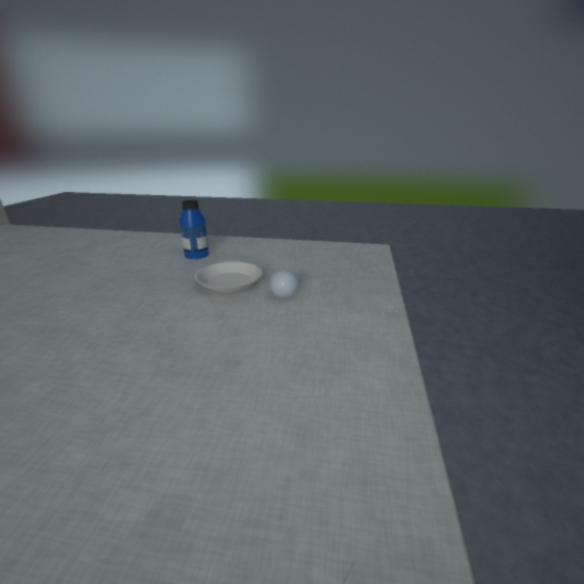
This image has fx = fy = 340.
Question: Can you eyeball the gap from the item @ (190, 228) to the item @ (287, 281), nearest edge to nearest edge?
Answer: 216 millimetres

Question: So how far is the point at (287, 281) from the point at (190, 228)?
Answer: 260 millimetres

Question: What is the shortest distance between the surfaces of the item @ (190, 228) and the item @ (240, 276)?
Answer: 83 millimetres

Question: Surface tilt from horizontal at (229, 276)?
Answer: 2 degrees

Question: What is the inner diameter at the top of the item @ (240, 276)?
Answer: 104 millimetres

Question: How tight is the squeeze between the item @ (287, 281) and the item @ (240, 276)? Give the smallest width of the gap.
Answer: 29 millimetres

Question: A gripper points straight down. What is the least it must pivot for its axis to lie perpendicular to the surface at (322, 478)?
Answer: 0 degrees

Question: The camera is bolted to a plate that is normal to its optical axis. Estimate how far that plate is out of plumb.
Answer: 26 degrees

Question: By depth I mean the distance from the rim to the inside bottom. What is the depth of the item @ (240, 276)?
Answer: 14 millimetres

